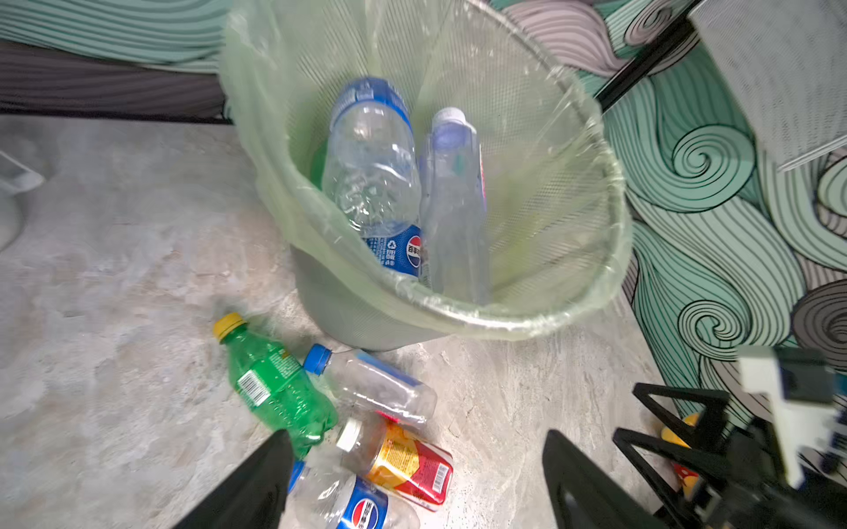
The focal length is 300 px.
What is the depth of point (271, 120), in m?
0.13
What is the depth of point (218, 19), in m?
0.35
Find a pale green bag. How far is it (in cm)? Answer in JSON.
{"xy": [448, 50], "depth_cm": 26.9}
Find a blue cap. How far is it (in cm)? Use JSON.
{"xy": [319, 355], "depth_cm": 34.0}
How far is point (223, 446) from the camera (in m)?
0.31
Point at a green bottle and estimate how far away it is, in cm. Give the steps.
Pixel: (269, 379)
Endpoints: (221, 319), (319, 442)
Size in the image = sqrt((319 - 221)^2 + (442 - 319)^2) = 157 px
Real size: about 15.8 cm
Distance from the camera = focal length * real size / size in the image = 300 * 15.8 / 157 = 30.2 cm
